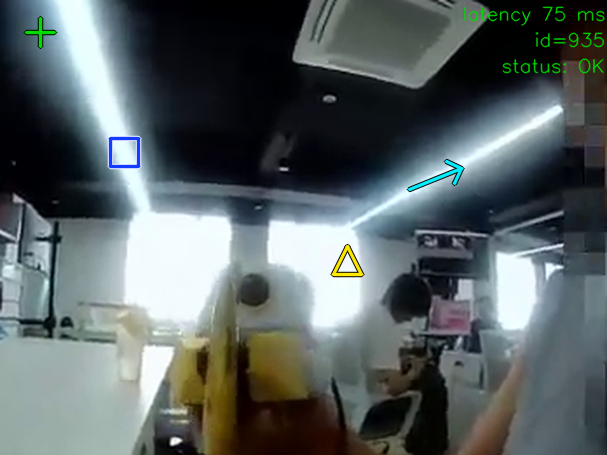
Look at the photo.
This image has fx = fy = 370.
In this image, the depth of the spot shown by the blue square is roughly 3.45 m.
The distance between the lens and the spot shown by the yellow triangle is 5.59 m.
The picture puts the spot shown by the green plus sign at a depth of 1.81 m.
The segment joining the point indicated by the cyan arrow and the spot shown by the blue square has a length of 3.50 m.
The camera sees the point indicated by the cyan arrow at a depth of 3.71 m.
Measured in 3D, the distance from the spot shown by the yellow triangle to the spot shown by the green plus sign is 4.85 m.
